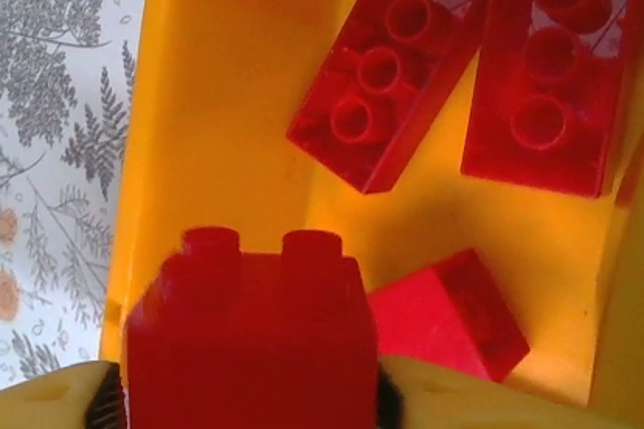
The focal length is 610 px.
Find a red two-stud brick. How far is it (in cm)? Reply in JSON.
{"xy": [250, 366], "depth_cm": 8.0}
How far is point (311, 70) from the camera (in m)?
0.192
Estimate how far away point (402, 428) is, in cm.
7.9
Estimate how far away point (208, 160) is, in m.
0.171
